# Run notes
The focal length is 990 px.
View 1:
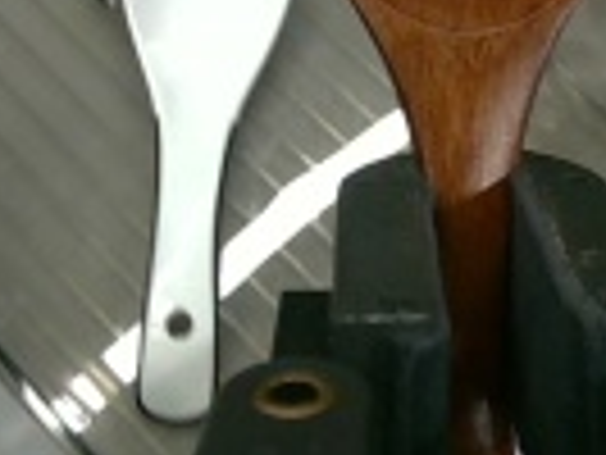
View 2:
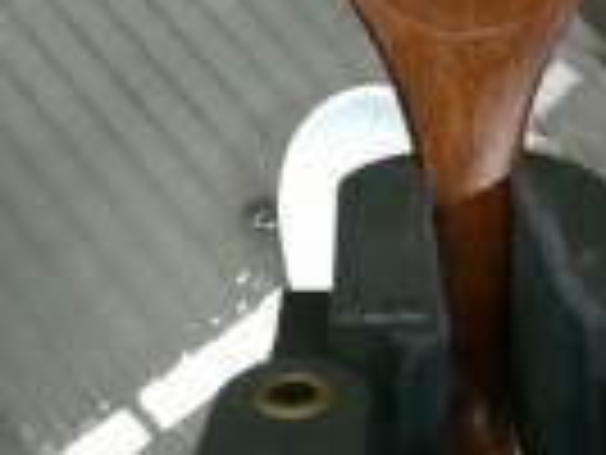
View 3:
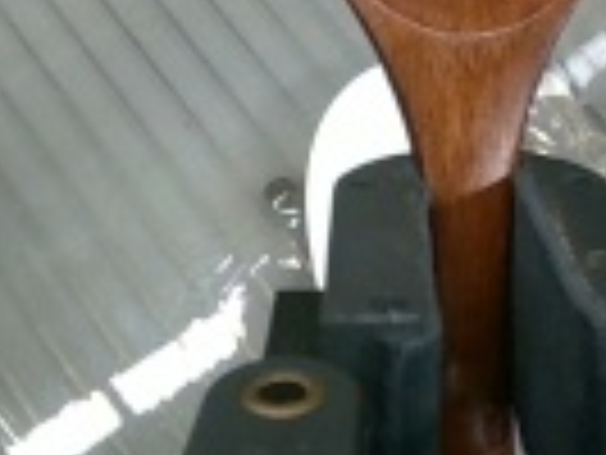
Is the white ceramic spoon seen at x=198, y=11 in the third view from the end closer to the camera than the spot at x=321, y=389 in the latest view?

no

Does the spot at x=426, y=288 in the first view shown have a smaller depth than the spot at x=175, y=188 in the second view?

yes

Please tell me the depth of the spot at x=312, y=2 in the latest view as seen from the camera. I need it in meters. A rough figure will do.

0.24

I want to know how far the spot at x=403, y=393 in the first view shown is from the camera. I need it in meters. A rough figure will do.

0.07

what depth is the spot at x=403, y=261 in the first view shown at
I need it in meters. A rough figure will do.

0.08

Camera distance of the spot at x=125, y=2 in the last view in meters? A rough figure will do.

0.23

